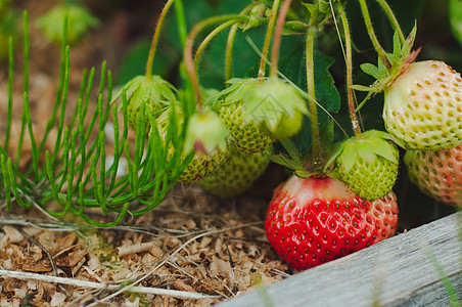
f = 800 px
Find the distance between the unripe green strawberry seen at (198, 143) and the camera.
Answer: 192 mm
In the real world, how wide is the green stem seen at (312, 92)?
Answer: 2 mm
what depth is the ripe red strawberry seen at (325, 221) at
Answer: 225 mm
